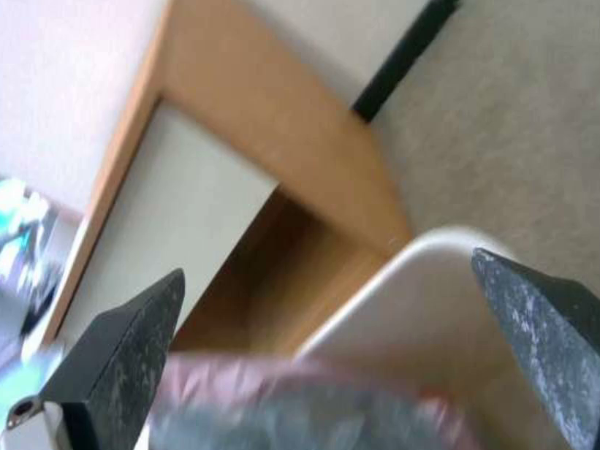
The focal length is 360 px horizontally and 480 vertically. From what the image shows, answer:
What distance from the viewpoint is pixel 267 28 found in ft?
2.104

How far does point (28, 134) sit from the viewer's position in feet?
2.322

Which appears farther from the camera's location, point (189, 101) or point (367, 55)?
point (367, 55)

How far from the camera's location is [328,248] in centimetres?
67.9

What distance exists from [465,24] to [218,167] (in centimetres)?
53.6

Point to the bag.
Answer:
(302,430)

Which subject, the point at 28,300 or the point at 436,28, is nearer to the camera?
the point at 436,28

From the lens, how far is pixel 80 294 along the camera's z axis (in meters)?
0.475

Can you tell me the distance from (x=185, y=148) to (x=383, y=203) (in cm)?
33.8

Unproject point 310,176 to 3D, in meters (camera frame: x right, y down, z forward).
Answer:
(0.014, -0.047, 0.469)

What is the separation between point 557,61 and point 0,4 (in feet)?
2.825

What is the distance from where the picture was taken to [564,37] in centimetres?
51.9

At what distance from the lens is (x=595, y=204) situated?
0.422m

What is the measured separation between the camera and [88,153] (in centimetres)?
74.8

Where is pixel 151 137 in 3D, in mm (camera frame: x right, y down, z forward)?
(-151, -67, 370)

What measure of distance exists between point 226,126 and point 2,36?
500 millimetres

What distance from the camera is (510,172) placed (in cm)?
52.0

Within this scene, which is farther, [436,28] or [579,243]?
[436,28]
